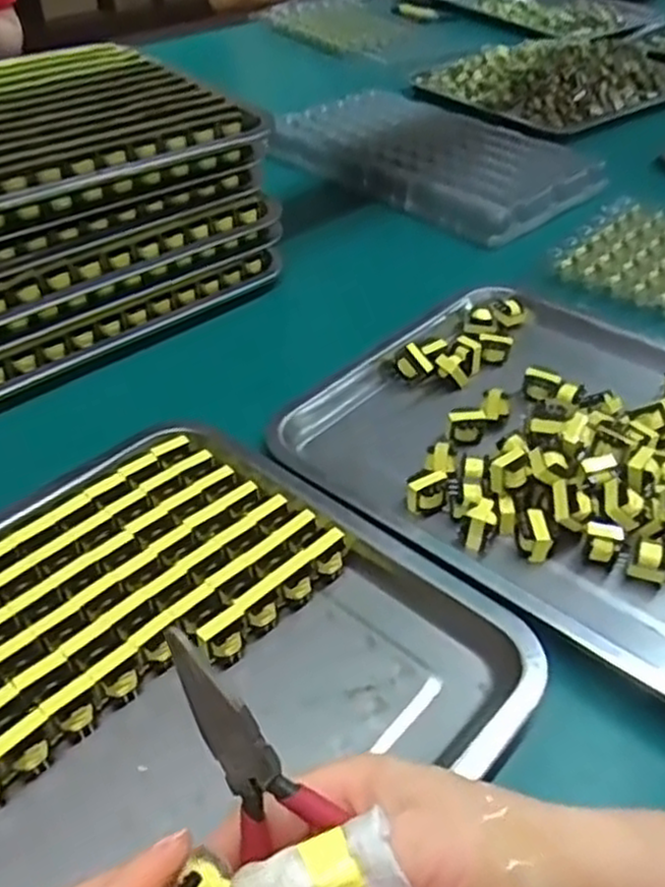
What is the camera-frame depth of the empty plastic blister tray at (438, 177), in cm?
87.3
